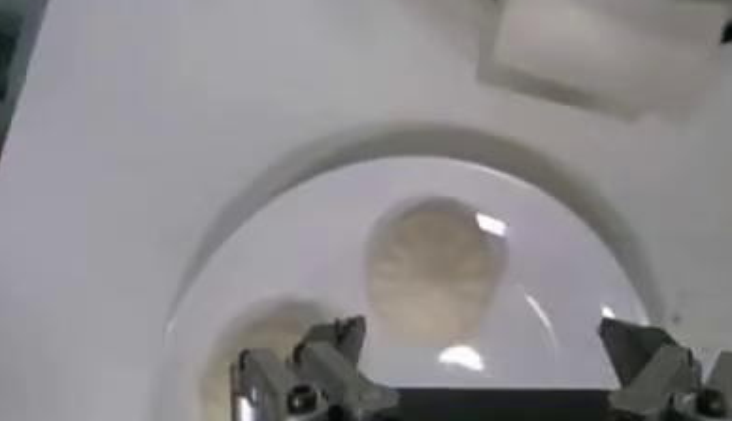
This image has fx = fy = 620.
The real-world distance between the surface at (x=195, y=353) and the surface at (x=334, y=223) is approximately 11.2 cm.
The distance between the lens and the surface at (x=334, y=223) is 38.5 cm.
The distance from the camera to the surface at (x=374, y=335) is 39.6 cm.
